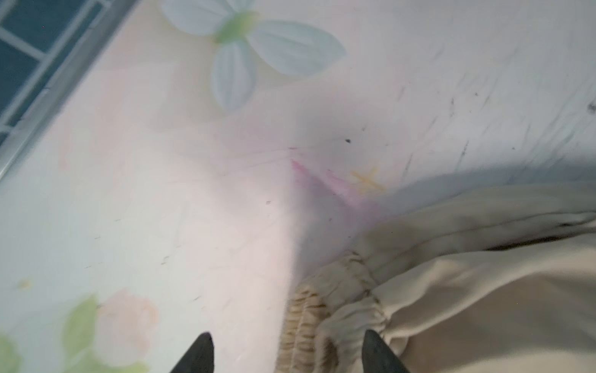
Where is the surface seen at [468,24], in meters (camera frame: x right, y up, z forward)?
(0.111, 0.098, 0.174)

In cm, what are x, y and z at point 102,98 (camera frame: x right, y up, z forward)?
(-12.9, 5.4, 16.4)

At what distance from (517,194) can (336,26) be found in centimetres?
15.1

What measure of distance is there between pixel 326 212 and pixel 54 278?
0.180 metres

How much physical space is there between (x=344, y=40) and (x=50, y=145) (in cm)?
20.4

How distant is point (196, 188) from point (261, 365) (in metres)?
0.113

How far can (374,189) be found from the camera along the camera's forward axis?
16.7 cm

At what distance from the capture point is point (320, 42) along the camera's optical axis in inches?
6.67

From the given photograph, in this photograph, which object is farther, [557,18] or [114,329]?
[557,18]

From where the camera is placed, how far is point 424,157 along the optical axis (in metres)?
0.170

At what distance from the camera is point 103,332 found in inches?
6.15

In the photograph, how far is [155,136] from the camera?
0.536 feet

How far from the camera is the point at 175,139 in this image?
0.164 m

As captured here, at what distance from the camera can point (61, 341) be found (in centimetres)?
15.5

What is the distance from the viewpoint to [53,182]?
6.31 inches

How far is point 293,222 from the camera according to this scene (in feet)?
0.538

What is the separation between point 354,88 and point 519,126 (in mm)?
109

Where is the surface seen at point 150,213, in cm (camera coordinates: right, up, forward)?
(-9.6, -1.6, 16.1)

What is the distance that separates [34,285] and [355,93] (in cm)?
23.8

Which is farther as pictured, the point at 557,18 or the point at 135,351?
the point at 557,18
